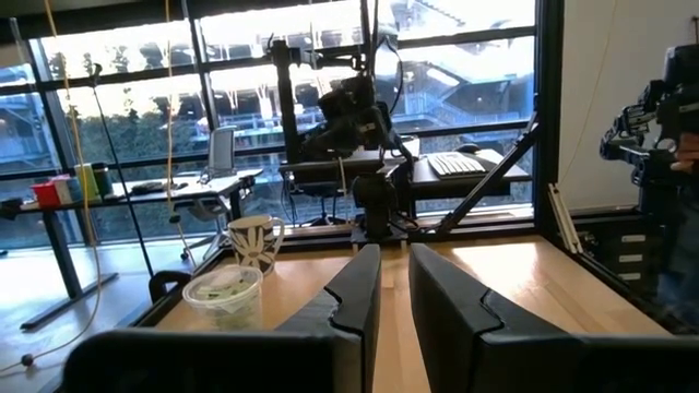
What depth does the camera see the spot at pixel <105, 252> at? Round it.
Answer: About 3.5m.
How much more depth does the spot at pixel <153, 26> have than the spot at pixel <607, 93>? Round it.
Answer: About 1.2m.
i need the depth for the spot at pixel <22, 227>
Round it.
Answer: About 3.5m.
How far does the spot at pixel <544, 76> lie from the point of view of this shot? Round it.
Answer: About 0.7m.
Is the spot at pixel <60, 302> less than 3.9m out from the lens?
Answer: Yes.
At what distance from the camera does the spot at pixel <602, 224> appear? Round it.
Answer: About 0.7m.
